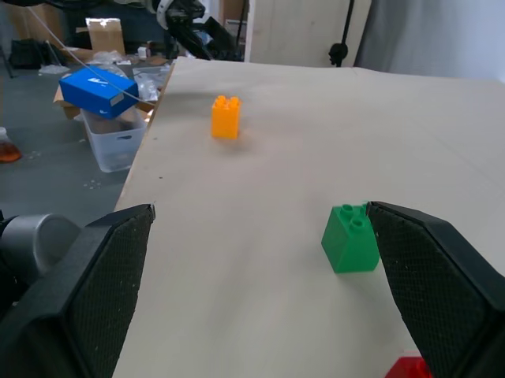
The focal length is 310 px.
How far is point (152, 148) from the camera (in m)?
0.333
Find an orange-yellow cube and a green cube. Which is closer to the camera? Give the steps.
Orange-yellow cube: at (225, 109), depth ≈ 35.1 cm
Green cube: at (349, 244), depth ≈ 19.9 cm
Depths: 19.9 < 35.1
Closer: green cube
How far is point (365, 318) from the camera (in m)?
0.187
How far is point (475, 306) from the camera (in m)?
0.058
